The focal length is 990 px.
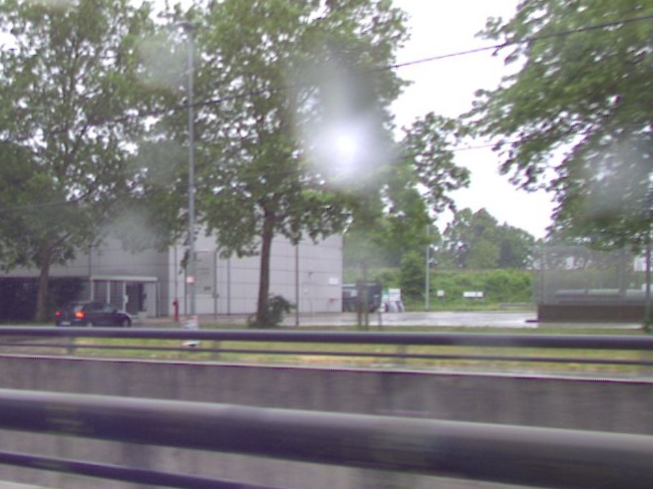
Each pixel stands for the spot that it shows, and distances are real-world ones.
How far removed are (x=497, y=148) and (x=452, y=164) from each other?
279cm

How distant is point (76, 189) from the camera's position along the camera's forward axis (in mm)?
50314

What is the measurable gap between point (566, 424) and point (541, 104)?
1035 inches

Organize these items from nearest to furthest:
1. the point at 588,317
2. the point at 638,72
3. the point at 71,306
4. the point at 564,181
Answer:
the point at 638,72 < the point at 564,181 < the point at 588,317 < the point at 71,306

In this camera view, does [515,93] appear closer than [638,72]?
No

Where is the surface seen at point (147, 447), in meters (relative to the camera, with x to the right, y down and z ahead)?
(-2.25, 2.50, 12.37)

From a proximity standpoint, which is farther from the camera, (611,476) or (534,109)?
(534,109)

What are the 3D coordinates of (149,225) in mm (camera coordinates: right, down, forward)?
(-7771, -827, 43420)

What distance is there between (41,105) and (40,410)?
139 ft

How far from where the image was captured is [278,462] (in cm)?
1152

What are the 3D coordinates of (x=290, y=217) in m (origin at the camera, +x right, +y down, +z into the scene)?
(-1.72, -1.17, 46.05)

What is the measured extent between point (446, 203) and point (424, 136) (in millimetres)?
2939

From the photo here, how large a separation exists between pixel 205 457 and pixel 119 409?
55.8 inches

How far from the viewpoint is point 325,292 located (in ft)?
259

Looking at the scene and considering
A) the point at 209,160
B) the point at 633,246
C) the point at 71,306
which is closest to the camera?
the point at 633,246

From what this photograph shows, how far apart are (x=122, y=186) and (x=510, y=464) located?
40.0 meters

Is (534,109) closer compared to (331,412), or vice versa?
(331,412)

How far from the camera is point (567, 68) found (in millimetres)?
33934

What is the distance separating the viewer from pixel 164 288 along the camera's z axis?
198 ft

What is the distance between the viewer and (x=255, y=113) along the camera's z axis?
1593 inches

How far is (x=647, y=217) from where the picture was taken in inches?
1546

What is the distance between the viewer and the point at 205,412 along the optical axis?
12.0 meters

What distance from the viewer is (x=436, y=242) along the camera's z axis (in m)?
35.4
